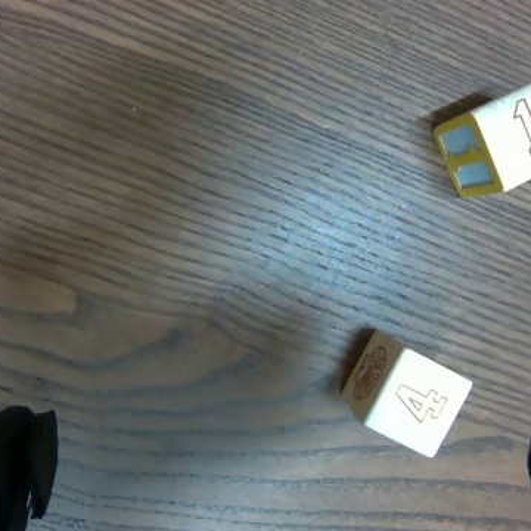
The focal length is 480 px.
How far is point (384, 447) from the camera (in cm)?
19.5
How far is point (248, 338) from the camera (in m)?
0.184
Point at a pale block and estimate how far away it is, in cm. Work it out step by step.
Location: (406, 393)
Edges: (354, 368), (452, 421)
Apparent span = sqrt((452 - 354)**2 + (421 - 368)**2) = 111 px
True span ~ 3.9 cm
Distance = focal length * true span / apparent span = 480 * 3.9 / 111 = 16.9 cm
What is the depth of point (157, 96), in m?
0.173
